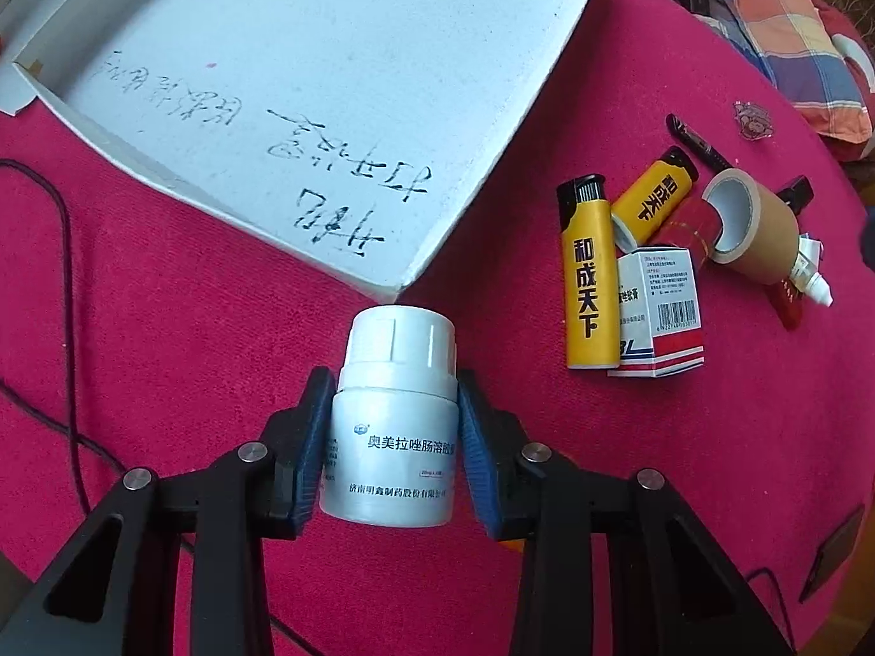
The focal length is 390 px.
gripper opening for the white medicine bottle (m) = 0.033
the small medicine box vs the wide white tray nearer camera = small medicine box
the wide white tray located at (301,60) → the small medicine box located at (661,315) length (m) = 0.193
